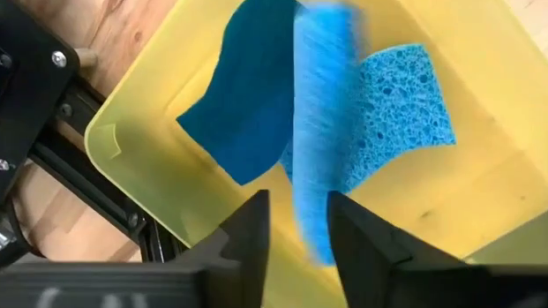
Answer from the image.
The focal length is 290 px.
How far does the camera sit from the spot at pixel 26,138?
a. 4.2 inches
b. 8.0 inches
b
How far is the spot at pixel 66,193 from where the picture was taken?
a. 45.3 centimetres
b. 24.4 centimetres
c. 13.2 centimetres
b
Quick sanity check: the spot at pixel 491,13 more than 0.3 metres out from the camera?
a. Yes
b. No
b
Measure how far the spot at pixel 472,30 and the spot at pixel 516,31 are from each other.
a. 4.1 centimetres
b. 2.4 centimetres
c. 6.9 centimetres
b
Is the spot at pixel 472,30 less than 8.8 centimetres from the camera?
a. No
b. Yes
a
